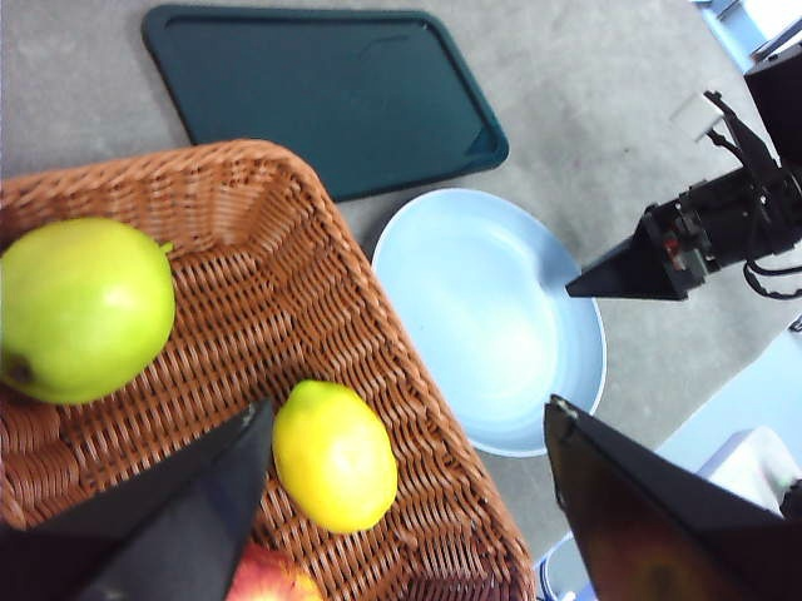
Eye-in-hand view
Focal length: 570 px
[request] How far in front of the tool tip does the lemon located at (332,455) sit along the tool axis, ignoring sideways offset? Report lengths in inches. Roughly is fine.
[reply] ~4 inches.
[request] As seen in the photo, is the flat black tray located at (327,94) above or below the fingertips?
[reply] In the photo, the flat black tray located at (327,94) is above the fingertips.
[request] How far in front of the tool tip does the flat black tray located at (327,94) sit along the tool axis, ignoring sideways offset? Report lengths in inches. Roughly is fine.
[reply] ~14 inches.
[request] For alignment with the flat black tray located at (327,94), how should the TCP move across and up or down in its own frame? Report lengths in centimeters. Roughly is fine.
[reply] Left 6 centimeters, up 7 centimeters.
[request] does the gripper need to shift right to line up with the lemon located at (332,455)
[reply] Nope.
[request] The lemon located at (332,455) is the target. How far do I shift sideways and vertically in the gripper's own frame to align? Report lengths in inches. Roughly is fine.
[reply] Left 1 inch, down 3 inches.
